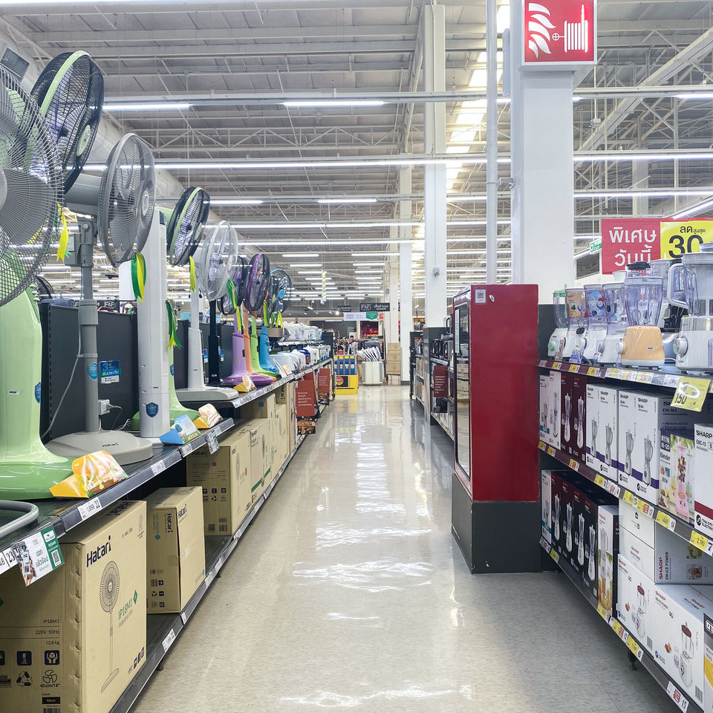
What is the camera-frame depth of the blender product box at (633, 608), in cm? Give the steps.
Opposite edges: (618, 554), (652, 650)
Real size across the view ≈ 38.8 cm
Size in pixels = √((652 − 618)² + (650 − 554)²) = 102 px
Focal length ≈ 620 px
Depth = focal length × real size ÷ size in pixels = 620 × 38.8 ÷ 102 = 235.8 cm
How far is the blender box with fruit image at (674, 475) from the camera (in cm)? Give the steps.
Opposite edges: (676, 428), (676, 514)
Real size across the view ≈ 28.7 cm
Size in pixels = 514 − 428 = 86 px
Depth = focal length × real size ÷ size in pixels = 620 × 28.7 ÷ 86 = 206.9 cm
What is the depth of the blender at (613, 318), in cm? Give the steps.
Opposite edges: (616, 282), (610, 364)
Real size across the view ≈ 38.9 cm
Size in pixels = √((616 − 610)² + (364 − 282)²) = 82 px
Depth = focal length × real size ÷ size in pixels = 620 × 38.9 ÷ 82 = 294.1 cm
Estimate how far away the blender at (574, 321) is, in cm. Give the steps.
Opposite edges: (577, 288), (573, 361)
Real size across the view ≈ 37.9 cm
Size in pixels = √((577 − 573)² + (361 − 288)²) = 73 px
Depth = focal length × real size ÷ size in pixels = 620 × 37.9 ÷ 73 = 321.9 cm
